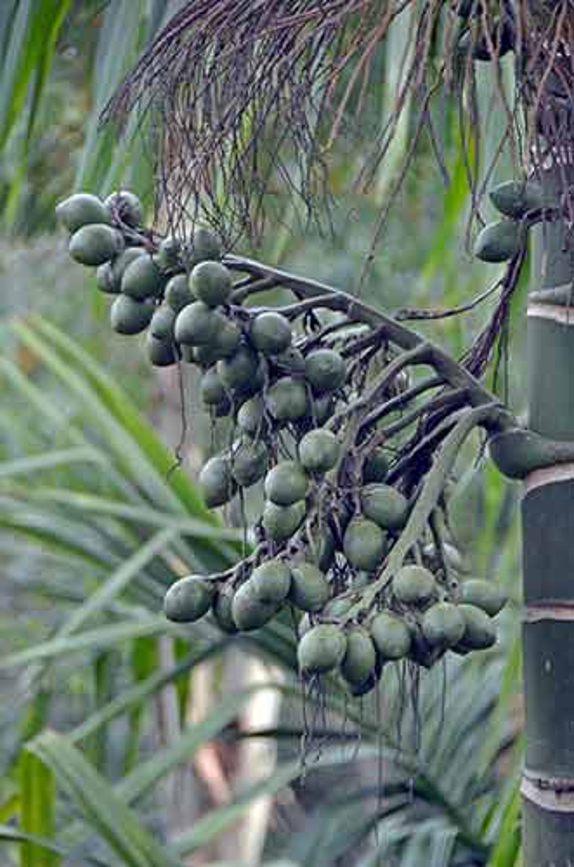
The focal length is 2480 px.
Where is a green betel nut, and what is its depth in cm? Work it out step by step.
Location: (365, 545)
Endpoints: (359, 519), (368, 571)
Size in the image = √((368 − 359)² + (571 − 519)²) = 53 px
True size ≈ 4.4 cm
Depth = focal length × true size / size in the image = 2480 × 4.4 / 53 = 205.9 cm
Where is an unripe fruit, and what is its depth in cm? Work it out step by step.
Location: (358, 656)
Endpoints: (356, 685), (361, 626)
Size in the image = √((361 − 356)² + (685 − 626)²) = 59 px
True size ≈ 4.8 cm
Depth = focal length × true size / size in the image = 2480 × 4.8 / 59 = 201.8 cm
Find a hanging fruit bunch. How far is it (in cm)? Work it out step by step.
Location: (307, 448)
Endpoints: (123, 191), (443, 652)
Size in the image = √((443 − 123)² + (652 − 191)²) = 561 px
True size ≈ 48.7 cm
Depth = focal length × true size / size in the image = 2480 × 48.7 / 561 = 215.3 cm
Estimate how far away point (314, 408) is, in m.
2.161
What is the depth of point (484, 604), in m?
2.144
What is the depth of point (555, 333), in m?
2.251
